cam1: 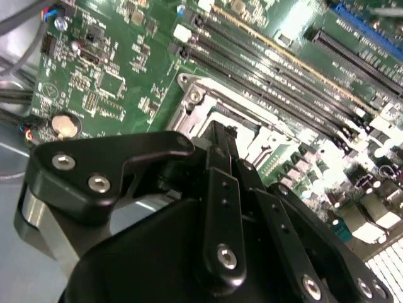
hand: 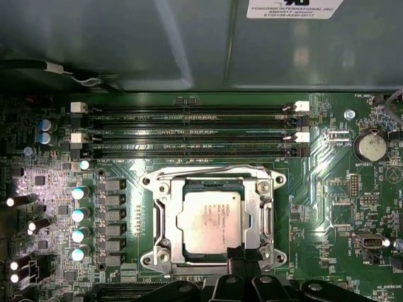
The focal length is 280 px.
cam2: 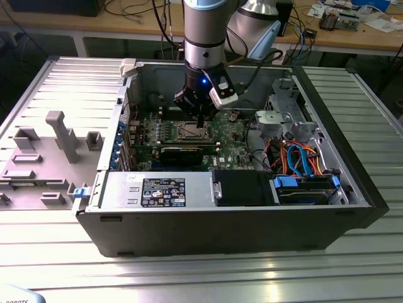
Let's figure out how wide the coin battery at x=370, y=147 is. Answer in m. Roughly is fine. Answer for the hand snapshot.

0.02

